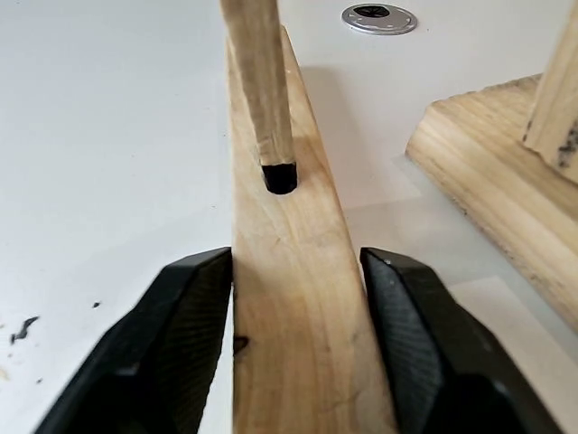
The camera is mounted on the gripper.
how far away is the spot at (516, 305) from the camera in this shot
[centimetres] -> Approximately 12.1 centimetres.
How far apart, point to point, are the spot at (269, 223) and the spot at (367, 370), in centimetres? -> Approximately 5.4 centimetres.
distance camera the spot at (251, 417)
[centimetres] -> Approximately 6.9 centimetres.
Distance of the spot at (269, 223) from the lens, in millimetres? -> Approximately 97 millimetres.
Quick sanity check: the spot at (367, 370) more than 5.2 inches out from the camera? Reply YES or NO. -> NO.
